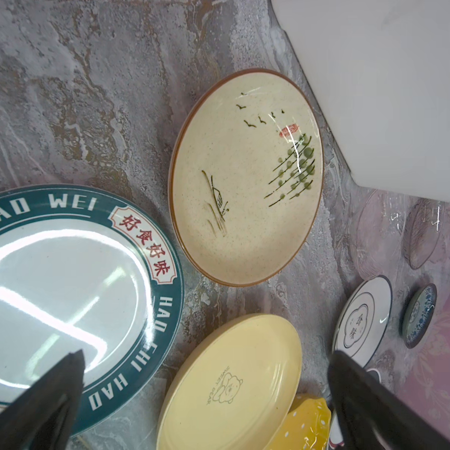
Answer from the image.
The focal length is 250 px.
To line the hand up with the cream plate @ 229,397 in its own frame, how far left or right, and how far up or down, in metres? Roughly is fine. right 0.03 metres and down 0.23 metres
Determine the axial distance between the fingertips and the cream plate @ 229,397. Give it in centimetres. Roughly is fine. about 12 centimetres
